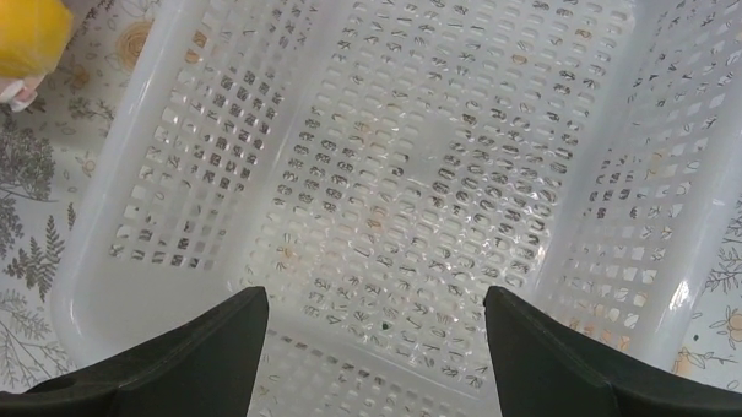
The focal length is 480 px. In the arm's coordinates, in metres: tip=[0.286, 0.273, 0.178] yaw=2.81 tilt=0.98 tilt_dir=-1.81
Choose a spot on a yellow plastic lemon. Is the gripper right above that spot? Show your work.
Yellow plastic lemon: at (27, 21)
Spot straight below the gripper: (410, 294)
Gap right in the picture ≈ -0.200 m
Gap up in the picture ≈ 0.148 m
Picture right, in the arm's axes = (cos(yaw), sin(yaw)) = (cos(2.81), sin(2.81)) = (-0.946, 0.326)
Picture up, in the arm's axes = (-sin(yaw), cos(yaw)) = (-0.326, -0.946)
Move = gap right × picture right + gap up × picture up = -0.200 × (-0.946, 0.326) + 0.148 × (-0.326, -0.946) = (0.141, -0.205) m
Goal = tip + move = (0.286, 0.273) + (0.141, -0.205) = (0.427, 0.068) m
Length of the move = √(0.141² + (-0.205)²) = 0.249 m
Lined up (within 0.02 m)? 0.249 ≥ 0.02, so no
